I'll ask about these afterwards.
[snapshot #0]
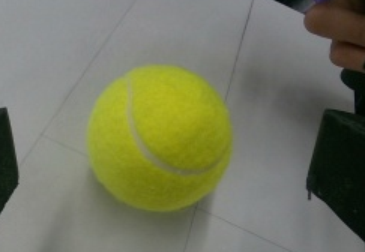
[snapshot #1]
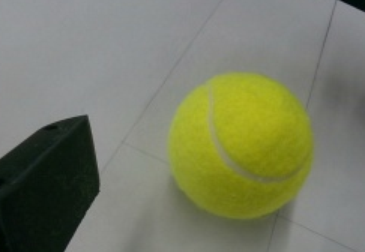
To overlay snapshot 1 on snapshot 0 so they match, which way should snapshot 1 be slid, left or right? left
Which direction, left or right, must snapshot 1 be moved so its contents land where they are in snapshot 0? left
